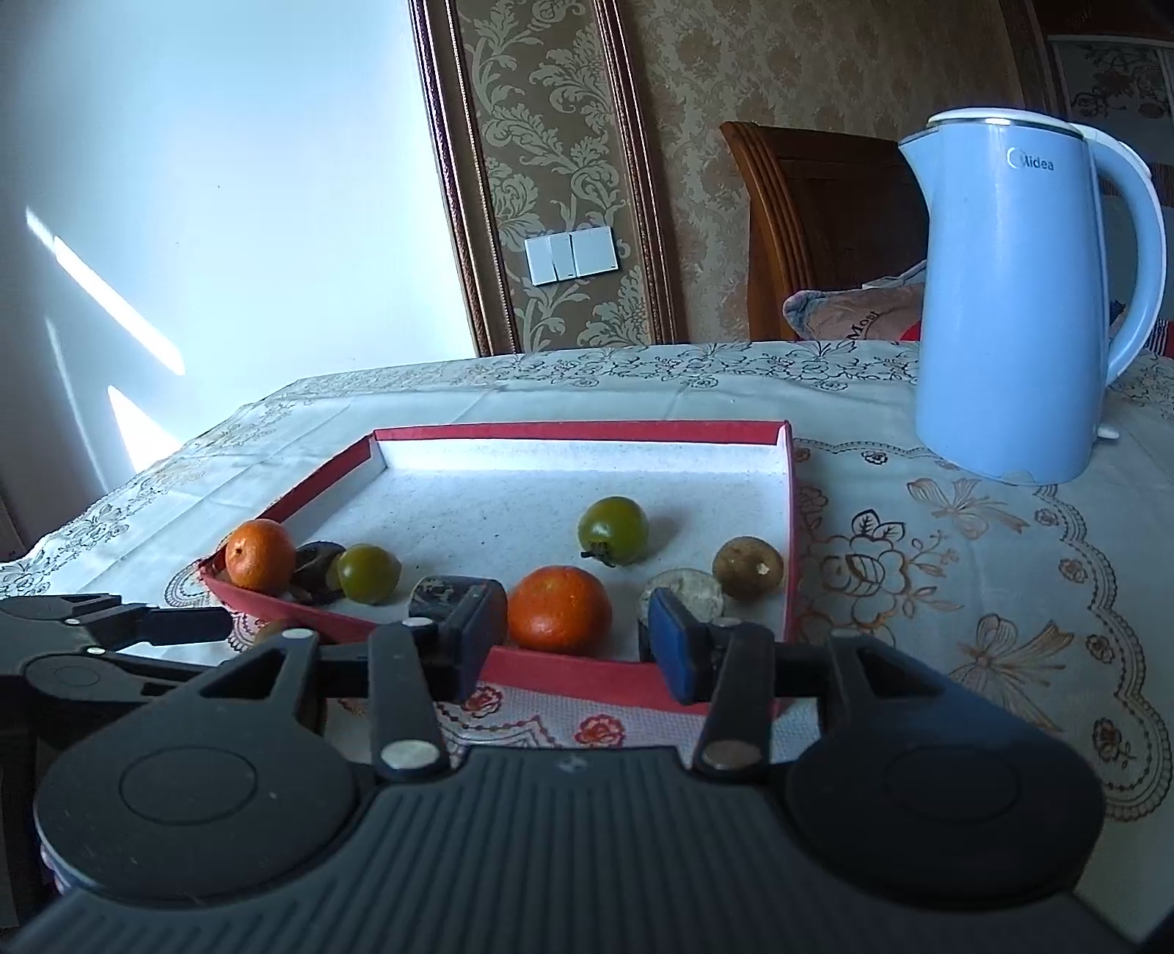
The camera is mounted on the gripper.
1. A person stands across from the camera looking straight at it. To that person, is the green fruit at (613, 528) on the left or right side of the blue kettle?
Right.
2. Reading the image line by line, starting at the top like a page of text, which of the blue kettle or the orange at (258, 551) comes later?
The orange.
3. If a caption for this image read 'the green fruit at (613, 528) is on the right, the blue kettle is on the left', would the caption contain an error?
Yes.
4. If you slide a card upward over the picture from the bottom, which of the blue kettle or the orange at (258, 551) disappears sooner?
The orange.
